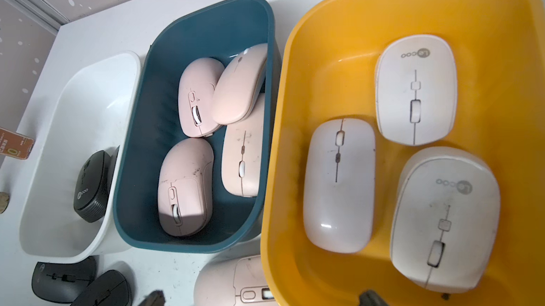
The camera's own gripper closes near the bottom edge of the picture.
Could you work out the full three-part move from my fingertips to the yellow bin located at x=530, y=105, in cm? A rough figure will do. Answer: right: 16; up: 5; forward: 8
